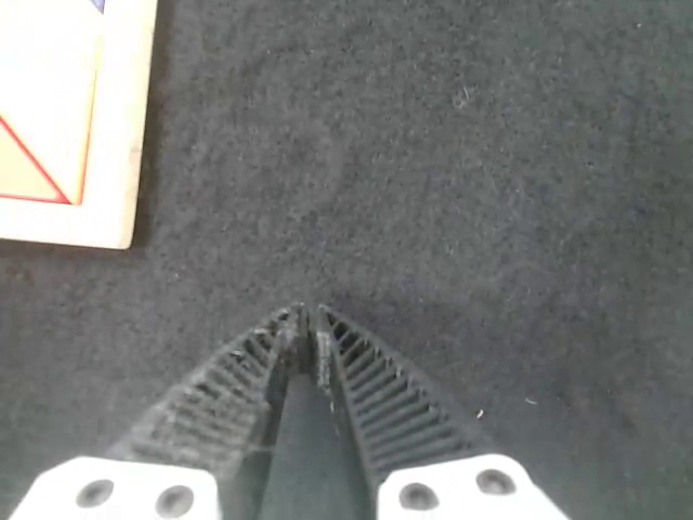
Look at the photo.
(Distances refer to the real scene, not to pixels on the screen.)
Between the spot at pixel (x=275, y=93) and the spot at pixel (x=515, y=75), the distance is 7 cm.
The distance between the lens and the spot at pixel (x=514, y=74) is 14 cm.
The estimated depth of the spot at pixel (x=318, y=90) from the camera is 14 cm.
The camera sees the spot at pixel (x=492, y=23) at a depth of 14 cm.
